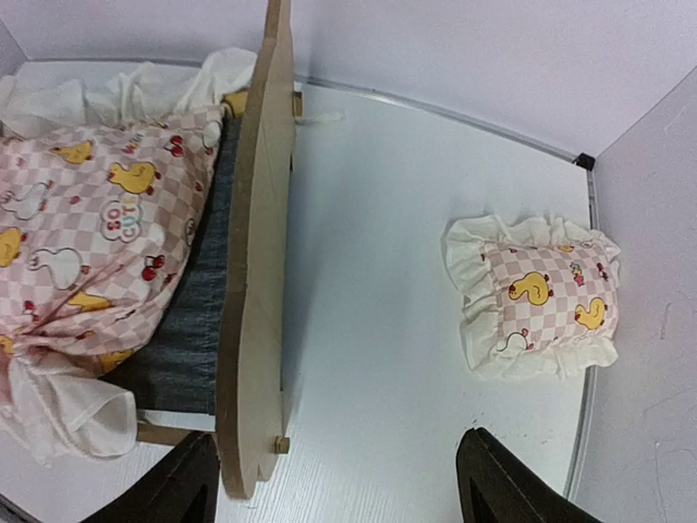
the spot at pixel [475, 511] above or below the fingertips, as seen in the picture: below
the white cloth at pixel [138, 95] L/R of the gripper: left
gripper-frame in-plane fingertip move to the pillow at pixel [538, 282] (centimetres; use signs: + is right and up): 22, -10
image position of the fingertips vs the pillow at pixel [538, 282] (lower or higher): lower
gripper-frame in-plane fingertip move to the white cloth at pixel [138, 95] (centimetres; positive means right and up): -22, 10
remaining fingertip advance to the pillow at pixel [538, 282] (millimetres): 259
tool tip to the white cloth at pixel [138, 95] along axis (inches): 14
